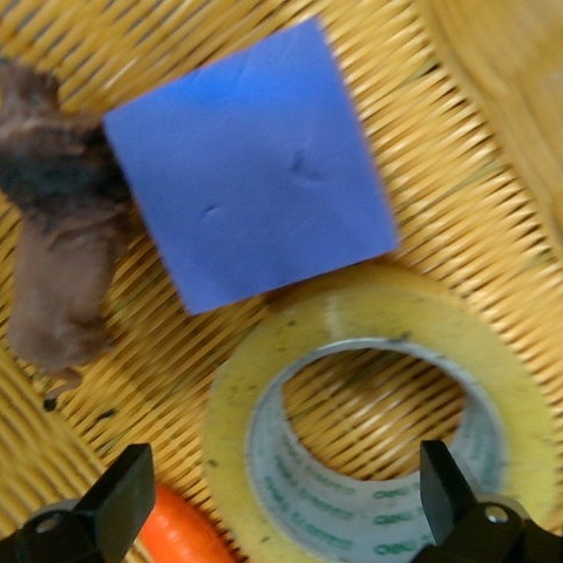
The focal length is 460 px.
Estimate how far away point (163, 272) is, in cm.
17.7
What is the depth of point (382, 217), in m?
0.108
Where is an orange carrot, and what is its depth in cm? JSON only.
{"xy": [180, 535], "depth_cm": 18.7}
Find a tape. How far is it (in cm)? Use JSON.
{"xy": [409, 318], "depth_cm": 12.6}
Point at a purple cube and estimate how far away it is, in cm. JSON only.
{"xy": [246, 163], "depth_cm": 10.9}
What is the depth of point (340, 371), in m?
0.179
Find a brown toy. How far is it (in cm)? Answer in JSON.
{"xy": [53, 257], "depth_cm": 13.0}
